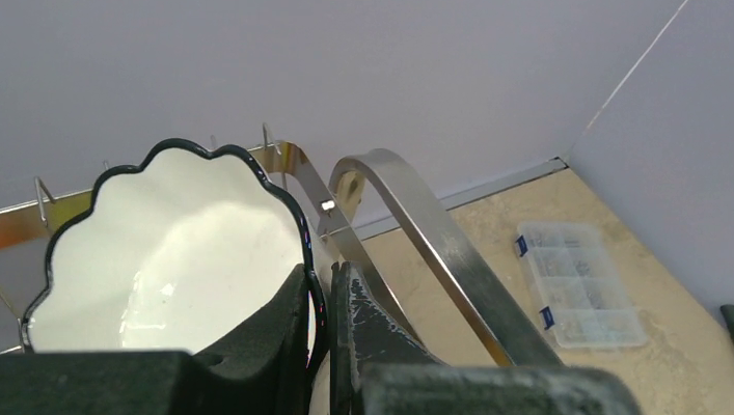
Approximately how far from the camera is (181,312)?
184 millimetres

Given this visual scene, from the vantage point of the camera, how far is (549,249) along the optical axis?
2.301 feet

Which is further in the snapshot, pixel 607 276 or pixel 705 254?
pixel 705 254

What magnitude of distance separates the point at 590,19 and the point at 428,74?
10.28 inches

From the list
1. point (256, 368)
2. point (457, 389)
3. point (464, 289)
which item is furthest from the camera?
point (464, 289)

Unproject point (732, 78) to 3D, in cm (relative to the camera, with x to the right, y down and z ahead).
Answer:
(53.4, -18.9, 65.7)

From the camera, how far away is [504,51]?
566 millimetres

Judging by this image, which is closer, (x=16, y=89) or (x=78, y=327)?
(x=78, y=327)

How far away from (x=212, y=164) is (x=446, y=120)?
1.628 ft

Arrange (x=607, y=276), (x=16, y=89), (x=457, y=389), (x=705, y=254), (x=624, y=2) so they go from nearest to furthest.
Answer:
1. (x=457, y=389)
2. (x=16, y=89)
3. (x=624, y=2)
4. (x=607, y=276)
5. (x=705, y=254)

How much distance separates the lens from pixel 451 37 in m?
0.501

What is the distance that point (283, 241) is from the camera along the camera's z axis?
156 mm

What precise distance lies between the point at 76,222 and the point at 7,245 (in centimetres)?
7.8

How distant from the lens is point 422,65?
51.2 centimetres

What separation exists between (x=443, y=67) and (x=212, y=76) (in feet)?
0.911

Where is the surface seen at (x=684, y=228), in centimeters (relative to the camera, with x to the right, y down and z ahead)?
(54.1, 3.6, 77.2)

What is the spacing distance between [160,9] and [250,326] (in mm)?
317

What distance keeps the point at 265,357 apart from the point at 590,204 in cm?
87.7

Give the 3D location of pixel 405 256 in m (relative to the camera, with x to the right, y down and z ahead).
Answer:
(0.057, 0.075, 0.685)

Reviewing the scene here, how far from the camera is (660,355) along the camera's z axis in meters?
0.675

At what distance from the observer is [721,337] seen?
718 millimetres

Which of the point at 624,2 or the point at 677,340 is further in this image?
the point at 677,340

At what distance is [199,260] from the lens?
184mm
